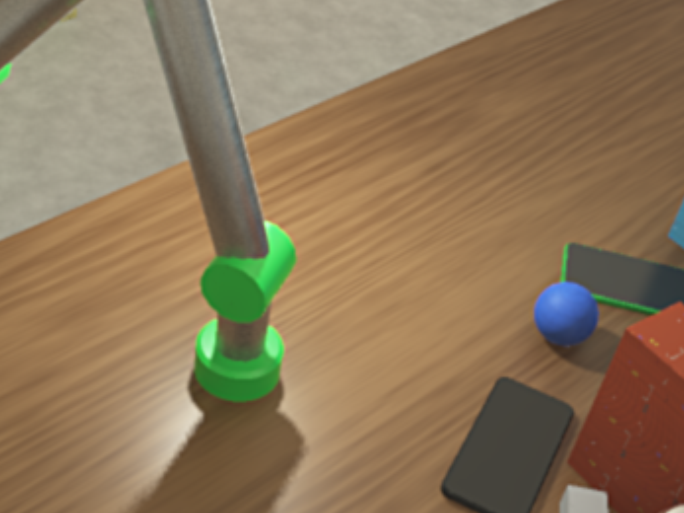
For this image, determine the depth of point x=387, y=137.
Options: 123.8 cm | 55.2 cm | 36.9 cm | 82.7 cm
123.8 cm
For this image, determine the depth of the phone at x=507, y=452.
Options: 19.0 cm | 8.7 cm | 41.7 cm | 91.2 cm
91.2 cm
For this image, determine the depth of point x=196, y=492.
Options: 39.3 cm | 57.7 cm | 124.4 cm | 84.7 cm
84.7 cm
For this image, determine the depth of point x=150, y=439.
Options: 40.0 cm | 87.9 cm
87.9 cm
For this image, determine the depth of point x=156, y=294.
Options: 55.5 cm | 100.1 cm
100.1 cm
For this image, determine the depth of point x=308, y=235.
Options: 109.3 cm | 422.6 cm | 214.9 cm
109.3 cm
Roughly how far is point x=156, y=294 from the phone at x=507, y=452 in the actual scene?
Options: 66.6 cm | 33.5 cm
33.5 cm
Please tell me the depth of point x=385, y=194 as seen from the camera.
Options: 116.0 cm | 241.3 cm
116.0 cm
